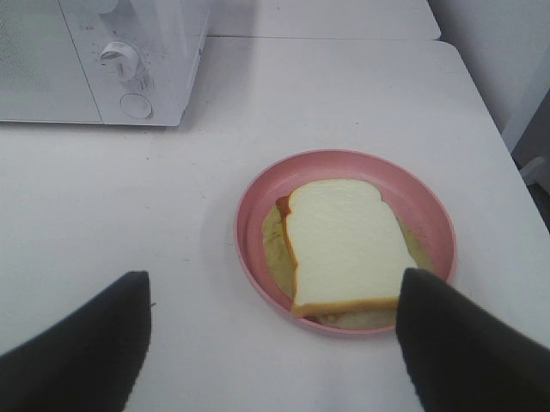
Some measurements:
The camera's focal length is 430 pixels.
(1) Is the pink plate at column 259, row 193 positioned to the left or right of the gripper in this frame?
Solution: left
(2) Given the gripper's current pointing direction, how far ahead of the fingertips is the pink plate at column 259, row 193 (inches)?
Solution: 12.3 in
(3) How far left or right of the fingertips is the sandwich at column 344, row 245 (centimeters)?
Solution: right 6.4 cm
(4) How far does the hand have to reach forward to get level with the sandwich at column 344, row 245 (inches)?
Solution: 8.8 in
